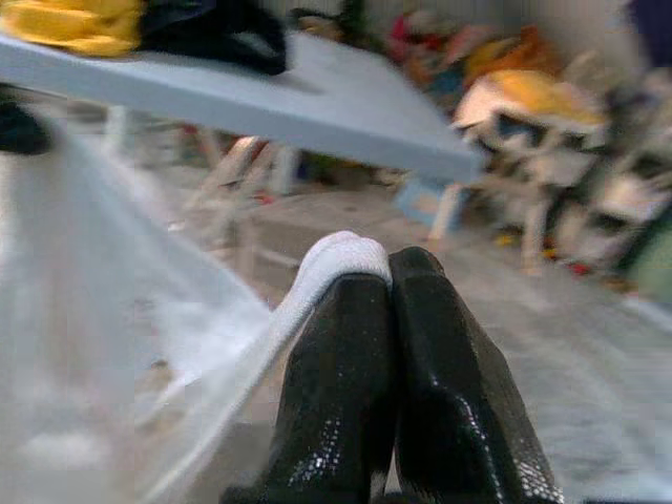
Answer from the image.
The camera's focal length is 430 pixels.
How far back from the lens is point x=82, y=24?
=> About 52.4 centimetres
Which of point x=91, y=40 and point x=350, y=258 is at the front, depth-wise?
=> Point x=350, y=258
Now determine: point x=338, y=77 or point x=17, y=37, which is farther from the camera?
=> Point x=338, y=77
